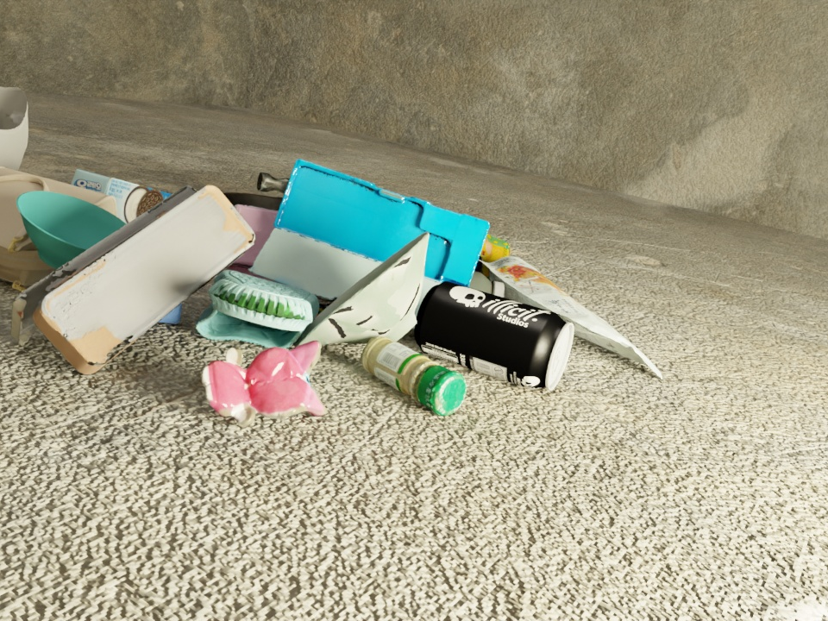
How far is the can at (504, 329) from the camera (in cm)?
80.6
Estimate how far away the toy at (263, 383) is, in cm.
63.6
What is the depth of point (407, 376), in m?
0.703
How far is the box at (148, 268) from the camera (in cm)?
71.8
